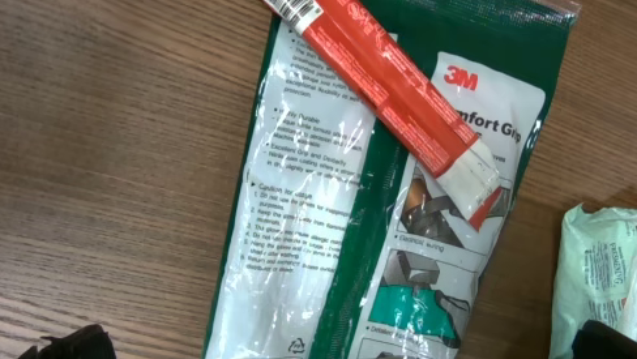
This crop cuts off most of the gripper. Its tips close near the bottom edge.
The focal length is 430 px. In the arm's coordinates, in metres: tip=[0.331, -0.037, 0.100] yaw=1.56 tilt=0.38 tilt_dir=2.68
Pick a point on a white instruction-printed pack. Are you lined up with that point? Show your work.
White instruction-printed pack: at (357, 256)
Spot straight below the gripper: (313, 246)
Error right in the picture ≈ 0.021 m
Error up in the picture ≈ -0.006 m
Picture right, in the arm's axes = (cos(yaw), sin(yaw)) = (cos(1.56), sin(1.56)) = (0.011, 1.000)
Picture up, in the arm's axes = (-sin(yaw), cos(yaw)) = (-1.000, 0.011)
Move = error right · picture right + error up · picture up = 0.021 · (0.011, 1.000) + (-0.006) · (-1.000, 0.011) = (0.006, 0.021) m
New position = tip + move = (0.331, -0.037) + (0.006, 0.021) = (0.337, -0.016) m
Distance to move = √(0.006² + 0.021²) = 0.022 m
Lined up (within 0.02 m)? 0.022 ≥ 0.02, so no
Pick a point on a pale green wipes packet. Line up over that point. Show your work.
Pale green wipes packet: at (623, 244)
Spot straight below the gripper: (313, 246)
Error right in the picture ≈ 0.151 m
Error up in the picture ≈ 0.000 m
Picture right, in the arm's axes = (cos(yaw), sin(yaw)) = (cos(1.56), sin(1.56)) = (0.011, 1.000)
Picture up, in the arm's axes = (-sin(yaw), cos(yaw)) = (-1.000, 0.011)
Move = error right · picture right + error up · picture up = 0.151 · (0.011, 1.000) + 0.000 · (-1.000, 0.011) = (0.002, 0.151) m
New position = tip + move = (0.331, -0.037) + (0.002, 0.151) = (0.333, 0.114) m
Distance to move = √(0.002² + 0.151²) = 0.151 m
Already lined up (within 0.02 m)? 0.151 ≥ 0.02, so no
